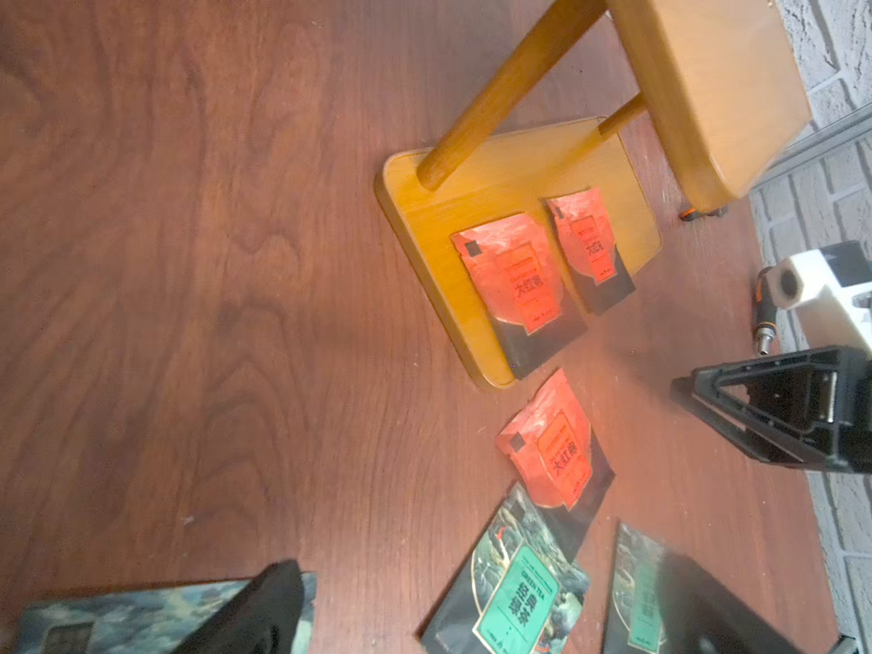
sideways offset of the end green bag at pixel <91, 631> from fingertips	11.7cm to the left
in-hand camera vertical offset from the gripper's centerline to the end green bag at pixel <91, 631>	3.3cm down
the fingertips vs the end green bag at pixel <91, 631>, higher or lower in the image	higher
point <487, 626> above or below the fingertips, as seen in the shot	below
